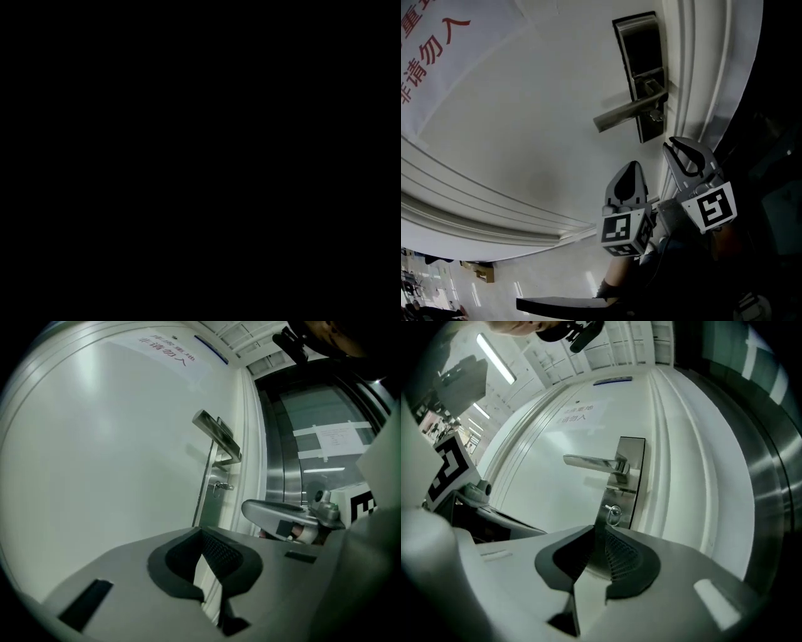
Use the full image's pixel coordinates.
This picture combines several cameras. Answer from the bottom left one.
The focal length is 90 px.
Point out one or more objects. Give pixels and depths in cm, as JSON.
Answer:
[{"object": "key", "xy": [220, 486], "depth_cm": 21.2}]

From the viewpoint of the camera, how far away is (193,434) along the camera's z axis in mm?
189

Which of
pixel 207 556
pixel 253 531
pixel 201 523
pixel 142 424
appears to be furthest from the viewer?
pixel 253 531

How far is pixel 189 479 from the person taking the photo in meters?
0.18

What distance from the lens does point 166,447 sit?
0.15 meters

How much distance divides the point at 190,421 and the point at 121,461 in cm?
15.5

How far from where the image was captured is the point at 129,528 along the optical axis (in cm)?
10.9

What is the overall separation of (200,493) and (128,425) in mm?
175

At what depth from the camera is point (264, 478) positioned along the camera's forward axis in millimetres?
411

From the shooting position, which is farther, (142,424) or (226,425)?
(226,425)

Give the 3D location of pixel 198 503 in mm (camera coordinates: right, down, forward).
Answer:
(-7, 46, 188)

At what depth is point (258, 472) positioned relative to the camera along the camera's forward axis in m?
0.28

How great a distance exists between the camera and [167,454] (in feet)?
0.50

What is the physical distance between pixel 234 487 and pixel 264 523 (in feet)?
0.48

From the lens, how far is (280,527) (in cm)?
7.8

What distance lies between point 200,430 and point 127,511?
0.21 m

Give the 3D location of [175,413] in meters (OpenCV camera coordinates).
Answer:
(-0.052, -0.134, 0.162)

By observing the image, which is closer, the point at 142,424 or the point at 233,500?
the point at 142,424
